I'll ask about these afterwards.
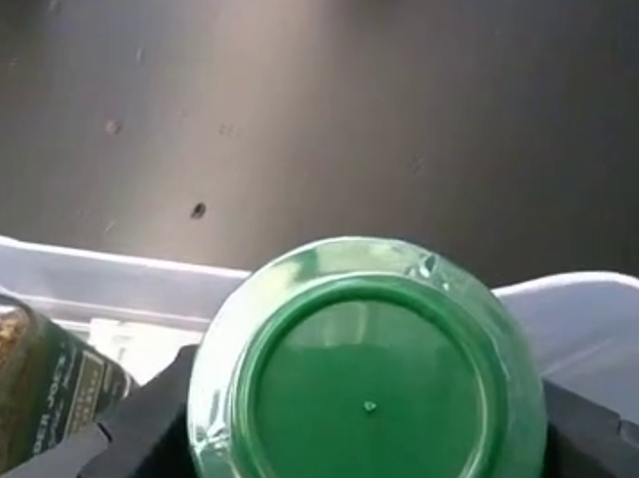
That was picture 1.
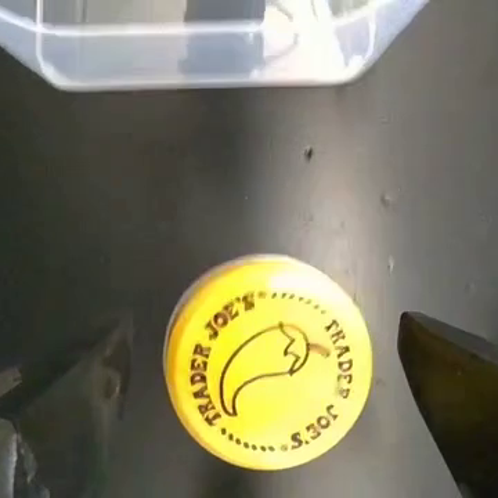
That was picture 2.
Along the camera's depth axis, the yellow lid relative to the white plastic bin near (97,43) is closer.
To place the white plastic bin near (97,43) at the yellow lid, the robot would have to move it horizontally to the right in the image.
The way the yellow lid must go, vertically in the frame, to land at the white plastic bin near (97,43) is up.
